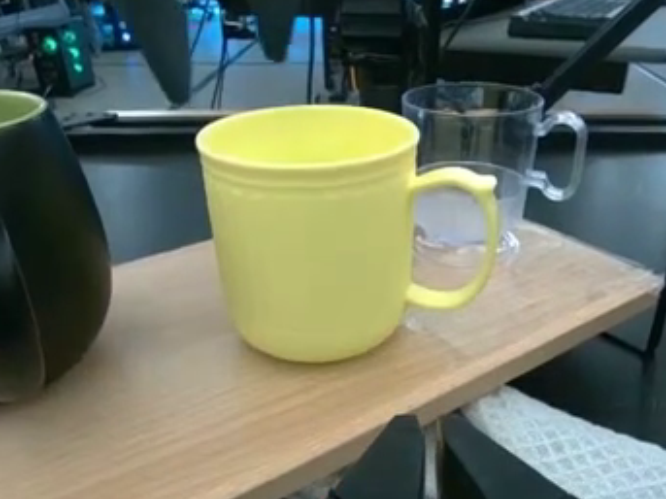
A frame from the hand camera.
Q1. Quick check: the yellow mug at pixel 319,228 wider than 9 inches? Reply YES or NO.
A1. NO

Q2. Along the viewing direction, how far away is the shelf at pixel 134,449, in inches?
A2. It's roughly 9.2 inches from the lens.

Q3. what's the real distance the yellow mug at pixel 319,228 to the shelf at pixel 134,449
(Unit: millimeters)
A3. ~108 millimeters

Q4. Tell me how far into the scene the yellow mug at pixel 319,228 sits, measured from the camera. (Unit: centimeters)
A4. Maybe 24.0 centimeters.

